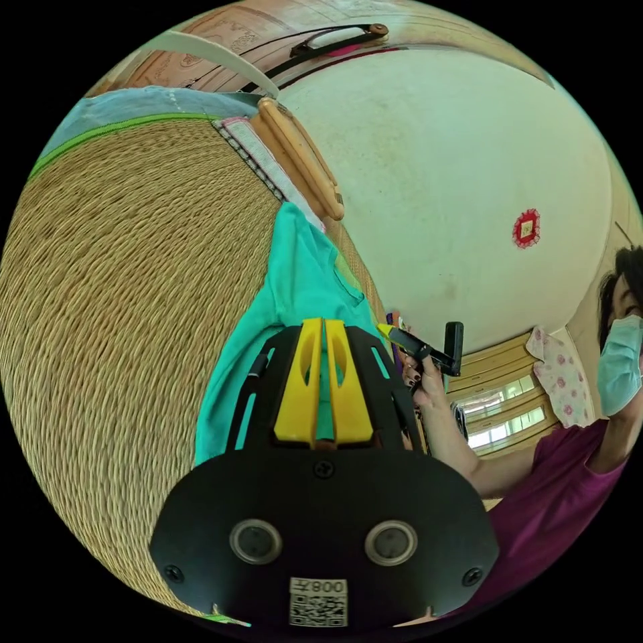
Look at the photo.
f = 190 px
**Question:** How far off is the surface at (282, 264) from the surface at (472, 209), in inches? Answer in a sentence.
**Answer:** The distance of the surface at (472, 209) from the surface at (282, 264) is about 44.1 inches.

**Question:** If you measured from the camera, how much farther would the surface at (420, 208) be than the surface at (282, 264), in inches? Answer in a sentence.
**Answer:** From the camera, the surface at (420, 208) is more distant than the surface at (282, 264) by 20.7 inches.

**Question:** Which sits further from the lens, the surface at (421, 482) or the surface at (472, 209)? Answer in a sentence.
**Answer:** Depth comparison of the surface at (472, 209) and the surface at (421, 482): the farther is the surface at (472, 209).

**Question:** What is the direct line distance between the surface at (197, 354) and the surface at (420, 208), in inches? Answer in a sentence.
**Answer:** The surface at (197, 354) and the surface at (420, 208) sit about 42.0 inches from each other.

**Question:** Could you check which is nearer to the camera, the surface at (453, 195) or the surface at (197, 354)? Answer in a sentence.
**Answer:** The nearer to the camera, of the surface at (453, 195) and the surface at (197, 354), is the surface at (197, 354).

